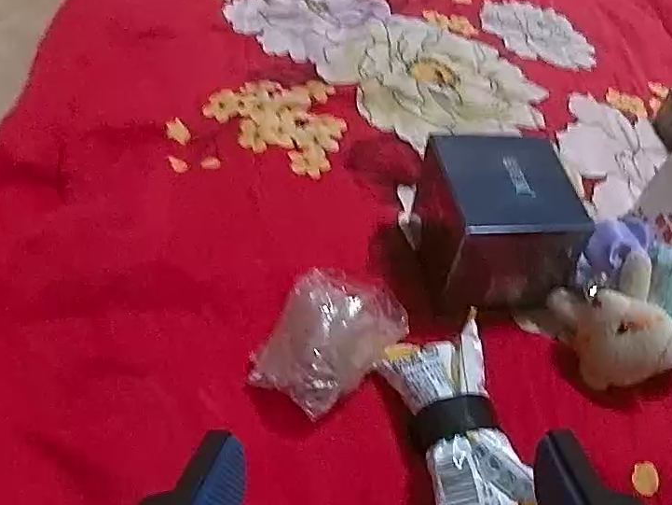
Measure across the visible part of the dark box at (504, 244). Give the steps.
Real size ≈ 9.6 cm
Edge pixels: (504, 135), (504, 309)
Size in the image = 309 − 135 = 174 px
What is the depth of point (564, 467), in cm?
10.3
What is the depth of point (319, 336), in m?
0.25
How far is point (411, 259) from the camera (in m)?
0.33
